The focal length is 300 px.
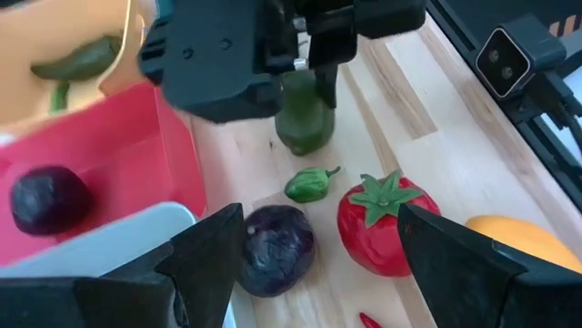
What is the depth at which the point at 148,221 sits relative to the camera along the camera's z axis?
203 mm

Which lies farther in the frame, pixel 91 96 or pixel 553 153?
pixel 91 96

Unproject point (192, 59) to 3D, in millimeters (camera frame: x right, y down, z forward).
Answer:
(-44, -47, 128)

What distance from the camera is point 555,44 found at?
0.201m

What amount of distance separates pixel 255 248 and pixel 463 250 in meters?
0.145

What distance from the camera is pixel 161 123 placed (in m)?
0.239

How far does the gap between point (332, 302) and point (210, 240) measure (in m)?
0.178

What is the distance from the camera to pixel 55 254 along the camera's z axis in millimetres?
205

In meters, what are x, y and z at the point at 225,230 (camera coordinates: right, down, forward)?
(-0.020, 0.018, 0.086)

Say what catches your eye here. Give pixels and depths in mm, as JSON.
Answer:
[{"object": "purple plum", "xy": [277, 248], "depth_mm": 193}, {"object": "small green pepper", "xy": [309, 185], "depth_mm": 243}, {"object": "red bin", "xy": [165, 137], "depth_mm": 234}]

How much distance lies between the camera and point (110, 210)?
29.8cm

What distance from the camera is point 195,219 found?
185 millimetres

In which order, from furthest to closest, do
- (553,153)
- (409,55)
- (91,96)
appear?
(91,96), (409,55), (553,153)

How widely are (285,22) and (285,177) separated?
0.486 feet

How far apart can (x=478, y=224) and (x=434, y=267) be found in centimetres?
12.6

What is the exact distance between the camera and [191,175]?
0.261m

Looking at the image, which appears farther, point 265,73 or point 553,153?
point 553,153

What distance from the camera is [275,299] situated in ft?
0.769
